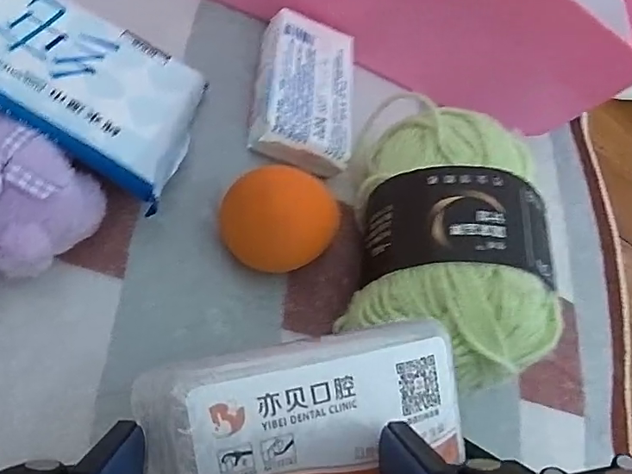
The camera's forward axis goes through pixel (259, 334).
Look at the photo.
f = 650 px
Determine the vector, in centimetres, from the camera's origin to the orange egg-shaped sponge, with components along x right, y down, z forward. (0.8, -2.3, 22.5)
